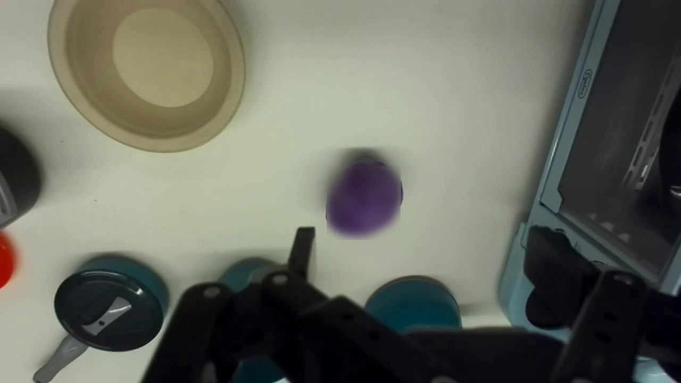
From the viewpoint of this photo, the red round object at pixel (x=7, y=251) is 16.3 in away.
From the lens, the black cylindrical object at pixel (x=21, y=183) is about 14.0 in away.
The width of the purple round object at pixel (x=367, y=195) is 2.6 in.
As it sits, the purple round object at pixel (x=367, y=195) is 2.8 in tall.
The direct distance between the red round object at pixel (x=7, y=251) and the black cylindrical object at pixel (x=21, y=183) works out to 4.4 in.
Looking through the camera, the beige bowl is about 14.4 in away.
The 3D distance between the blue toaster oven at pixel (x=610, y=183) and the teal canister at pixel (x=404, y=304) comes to 9.6 in.
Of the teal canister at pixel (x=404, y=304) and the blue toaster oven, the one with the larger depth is the teal canister.
